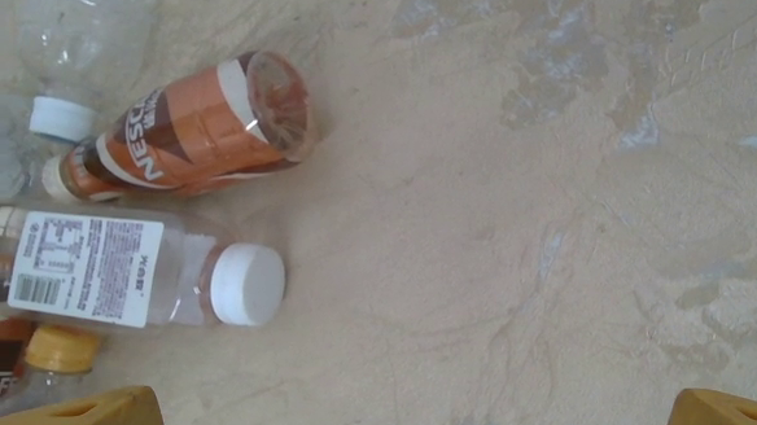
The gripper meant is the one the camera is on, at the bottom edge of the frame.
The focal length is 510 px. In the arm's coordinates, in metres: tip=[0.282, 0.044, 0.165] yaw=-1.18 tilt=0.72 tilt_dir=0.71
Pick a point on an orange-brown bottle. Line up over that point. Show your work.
Orange-brown bottle: at (233, 122)
Spot straight below the gripper: (503, 366)
Offset right in the image ≈ -0.108 m
Offset up in the image ≈ 0.107 m
Image right, in the arm's axes = (cos(yaw), sin(yaw)) = (cos(-1.18), sin(-1.18)) = (0.381, -0.925)
Image up, in the arm's axes = (-sin(yaw), cos(yaw)) = (0.925, 0.381)
Move = offset right × image right + offset up × image up = -0.108 × (0.381, -0.925) + 0.107 × (0.925, 0.381) = (0.058, 0.141) m
Target = tip + move = (0.282, 0.044) + (0.058, 0.141) = (0.340, 0.185) m
Length of the move = √(0.058² + 0.141²) = 0.152 m
Lined up to begin with (within 0.02 m)? 0.152 ≥ 0.02, so no
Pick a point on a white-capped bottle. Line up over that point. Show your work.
White-capped bottle: at (92, 267)
Spot straight below the gripper: (503, 366)
Offset right in the image ≈ -0.203 m
Offset up in the image ≈ 0.048 m
Image right, in the arm's axes = (cos(yaw), sin(yaw)) = (cos(-1.18), sin(-1.18)) = (0.381, -0.925)
Image up, in the arm's axes = (-sin(yaw), cos(yaw)) = (0.925, 0.381)
Move = offset right × image right + offset up × image up = -0.203 × (0.381, -0.925) + 0.048 × (0.925, 0.381) = (-0.033, 0.206) m
Target = tip + move = (0.282, 0.044) + (-0.033, 0.206) = (0.249, 0.250) m
Length of the move = √((-0.033)² + 0.206²) = 0.209 m
Lined up to begin with (within 0.02 m)? 0.209 ≥ 0.02, so no
